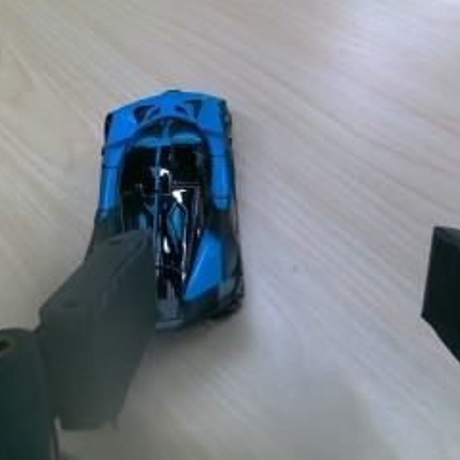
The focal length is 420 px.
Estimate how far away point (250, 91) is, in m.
0.264
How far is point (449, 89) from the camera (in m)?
0.252
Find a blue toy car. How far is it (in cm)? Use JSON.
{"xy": [169, 161], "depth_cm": 18.9}
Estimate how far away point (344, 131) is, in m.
0.239
